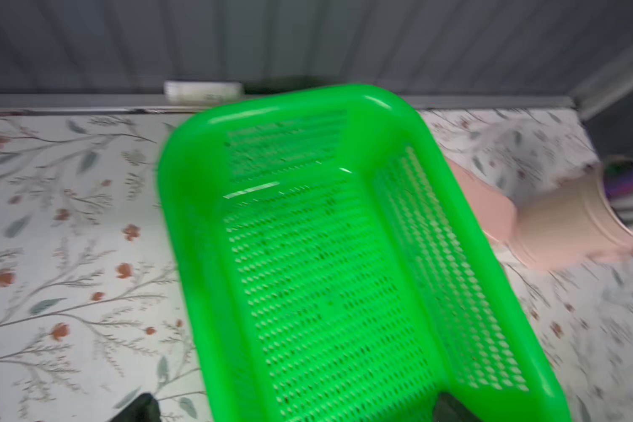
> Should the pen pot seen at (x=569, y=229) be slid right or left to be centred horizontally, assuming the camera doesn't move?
left
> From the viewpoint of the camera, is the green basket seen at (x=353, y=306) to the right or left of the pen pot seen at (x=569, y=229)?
left
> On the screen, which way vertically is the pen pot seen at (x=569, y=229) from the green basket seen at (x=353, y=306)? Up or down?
up
